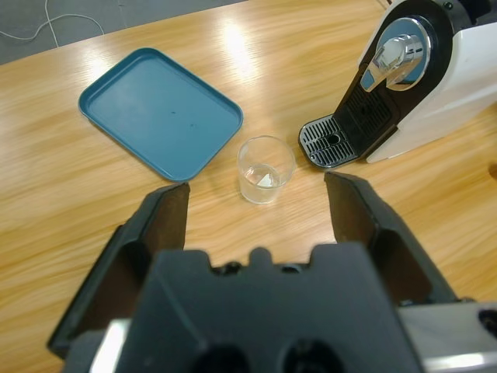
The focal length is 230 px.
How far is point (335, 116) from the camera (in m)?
0.367
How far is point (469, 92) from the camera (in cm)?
24.7
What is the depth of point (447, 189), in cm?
37.6
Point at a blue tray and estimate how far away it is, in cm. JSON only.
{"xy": [161, 112], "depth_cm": 38.3}
